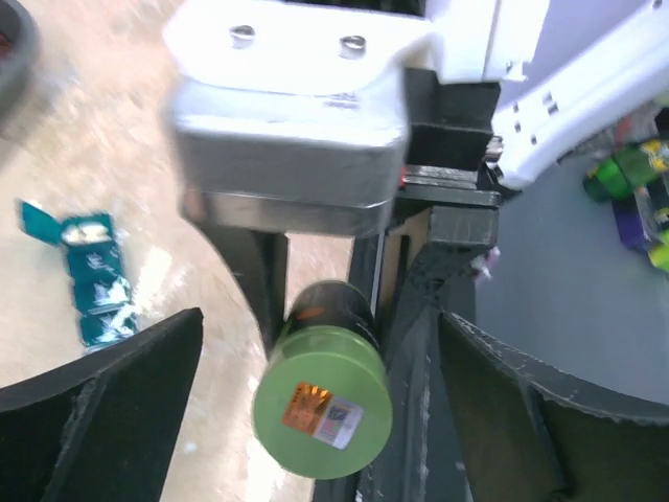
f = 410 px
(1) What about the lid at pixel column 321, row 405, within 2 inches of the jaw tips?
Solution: Yes.
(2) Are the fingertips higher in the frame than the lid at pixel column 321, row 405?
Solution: Yes.
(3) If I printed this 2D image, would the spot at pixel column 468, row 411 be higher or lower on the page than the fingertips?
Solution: Lower.
